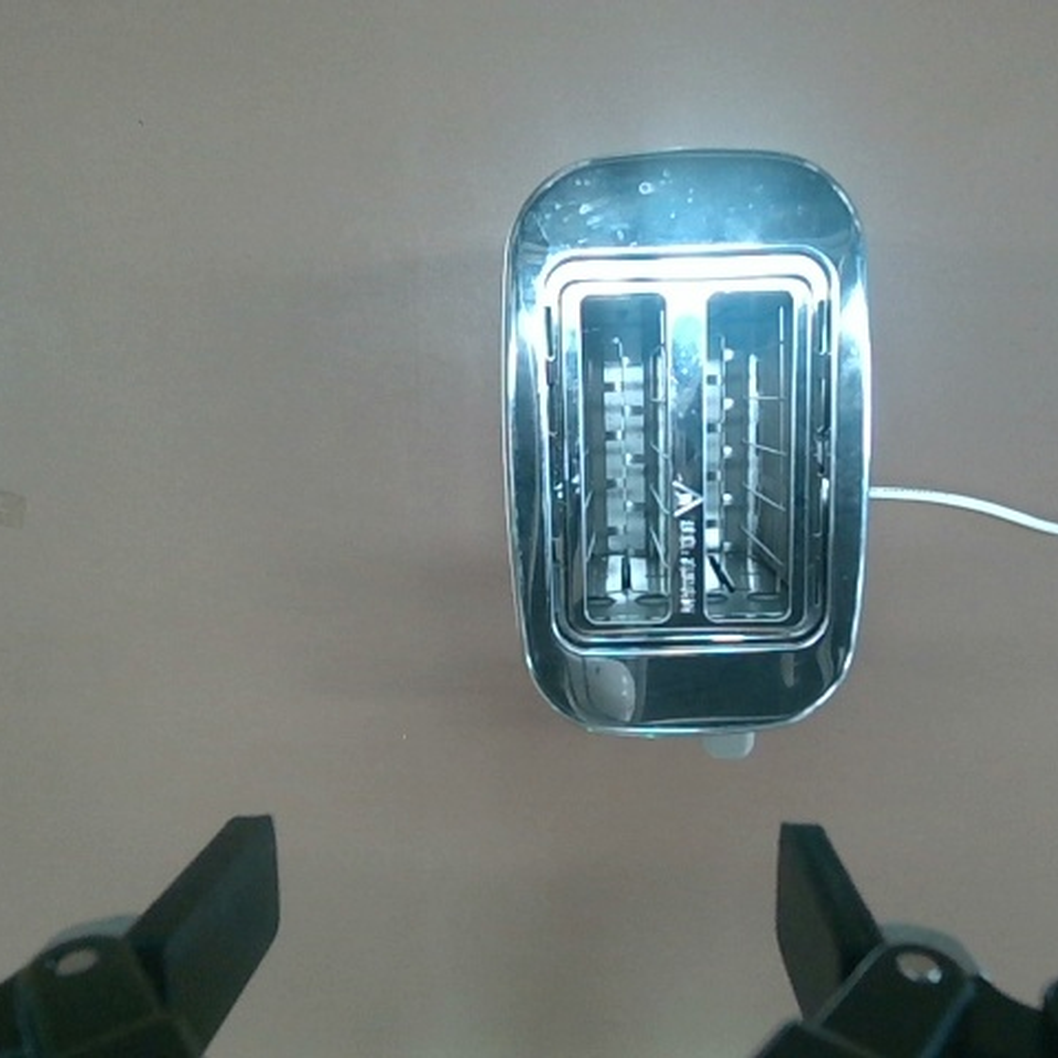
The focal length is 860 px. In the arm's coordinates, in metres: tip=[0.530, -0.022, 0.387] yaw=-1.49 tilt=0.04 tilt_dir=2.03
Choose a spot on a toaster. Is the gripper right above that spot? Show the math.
Toaster: at (679, 441)
Going straight down, the gripper lands at: (578, 607)
Offset right in the image ≈ 0.044 m
Offset up in the image ≈ 0.072 m
Image right, in the arm's axes = (cos(yaw), sin(yaw)) = (cos(-1.49), sin(-1.49)) = (0.081, -0.997)
Image up, in the arm's axes = (-sin(yaw), cos(yaw)) = (0.997, 0.081)
Move = offset right · image right + offset up · image up = 0.044 · (0.081, -0.997) + 0.072 · (0.997, 0.081) = (0.075, -0.038) m
Target = tip + move = (0.530, -0.022) + (0.075, -0.038) = (0.605, -0.060) m
Distance to move = √(0.075² + (-0.038)²) = 0.084 m
Lined up (within 0.02 m)? 0.084 ≥ 0.02, so no
